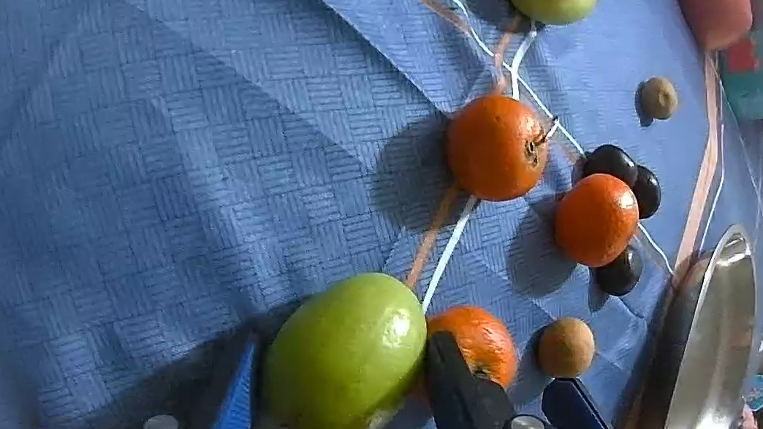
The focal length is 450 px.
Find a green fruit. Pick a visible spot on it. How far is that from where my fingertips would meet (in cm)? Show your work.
Where the fingertips would meet: at (335, 338), depth ≈ 13.1 cm
Green fruit: at (344, 359), depth ≈ 10.4 cm
Ahead = object depth − fingertip depth = 10.4 − 13.1 = -2.7 cm
Right of the fingertips ≈ 0.2 cm
Down from the fingertips ≈ -0.2 cm
Total distance = √(ahead² + right² + down²) = √((-2.7)² + 0.2² + (-0.2)²) = 2.7 cm
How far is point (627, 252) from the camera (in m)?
0.184
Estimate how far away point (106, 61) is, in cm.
10.6
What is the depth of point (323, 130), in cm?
13.3
